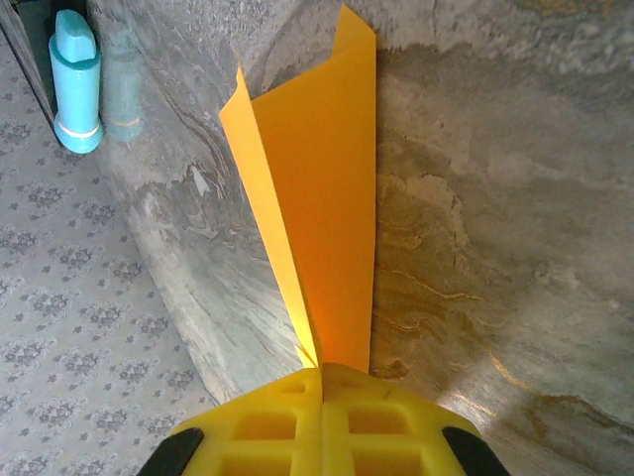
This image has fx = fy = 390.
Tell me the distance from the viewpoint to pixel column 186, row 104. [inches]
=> About 7.4 in
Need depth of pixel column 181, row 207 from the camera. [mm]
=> About 285 mm
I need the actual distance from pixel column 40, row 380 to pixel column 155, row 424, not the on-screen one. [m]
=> About 0.208 m
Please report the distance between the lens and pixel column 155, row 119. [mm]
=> About 245 mm
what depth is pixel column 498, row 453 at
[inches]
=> About 4.1 in
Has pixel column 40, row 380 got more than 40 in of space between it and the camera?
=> No
